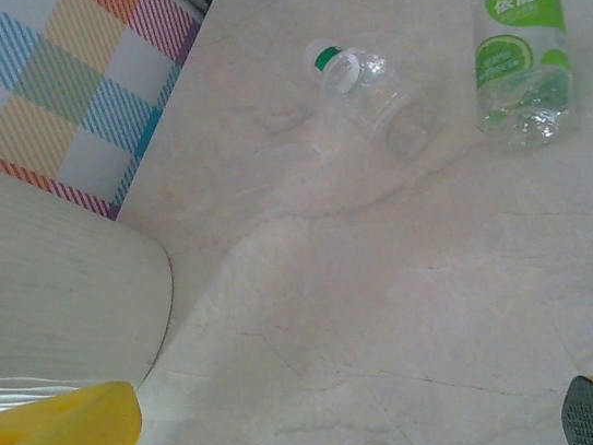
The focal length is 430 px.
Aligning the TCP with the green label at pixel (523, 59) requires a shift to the right.
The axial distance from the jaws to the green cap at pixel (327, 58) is 35.9 cm.
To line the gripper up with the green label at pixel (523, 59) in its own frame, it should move 11.0 cm right and 5.6 cm up.
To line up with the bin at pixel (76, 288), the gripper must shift left.
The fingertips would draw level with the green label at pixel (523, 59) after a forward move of 22.4 cm.
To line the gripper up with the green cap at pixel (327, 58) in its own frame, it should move 1.9 cm left and 4.8 cm up.
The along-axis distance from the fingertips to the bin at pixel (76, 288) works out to 26.5 cm.
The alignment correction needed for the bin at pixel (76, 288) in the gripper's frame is 25.1 cm left and 14.2 cm down.
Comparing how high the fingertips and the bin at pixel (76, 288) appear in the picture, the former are lower.
